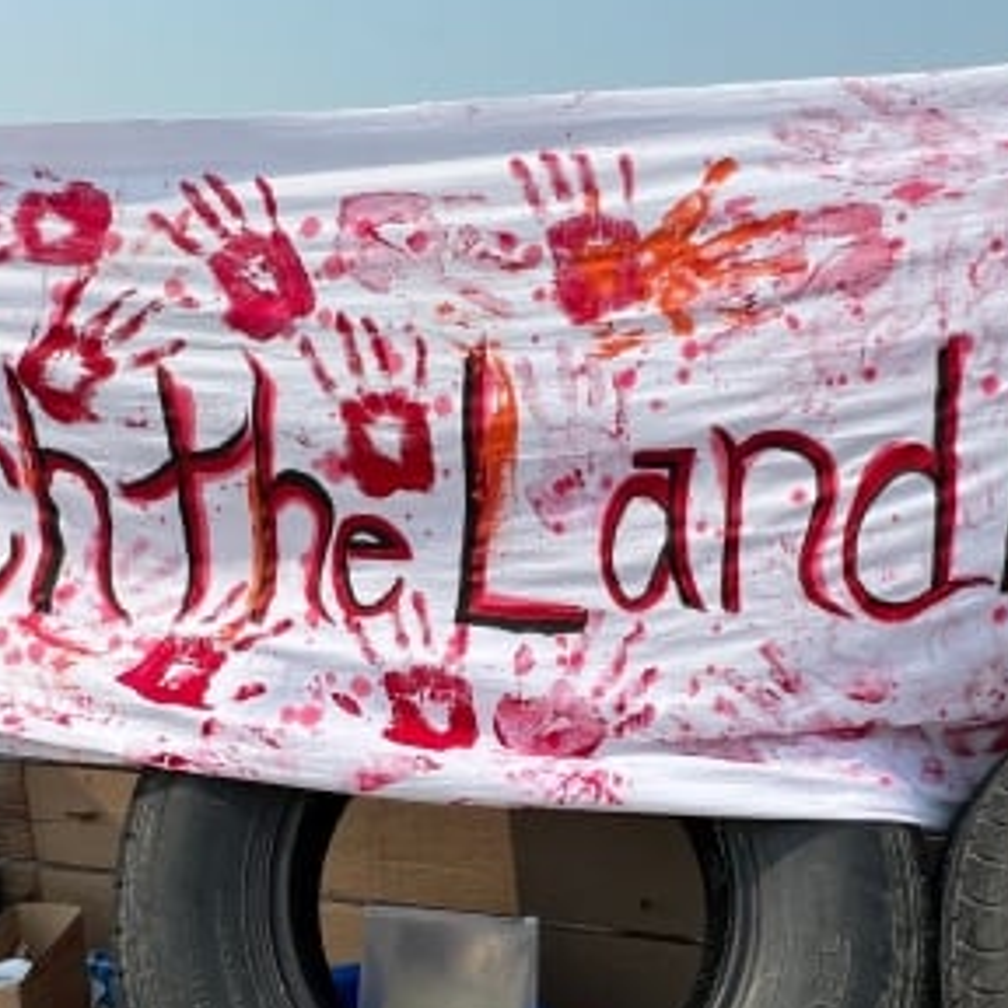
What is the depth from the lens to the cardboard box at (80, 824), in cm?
269.9
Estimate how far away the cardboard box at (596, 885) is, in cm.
236.1
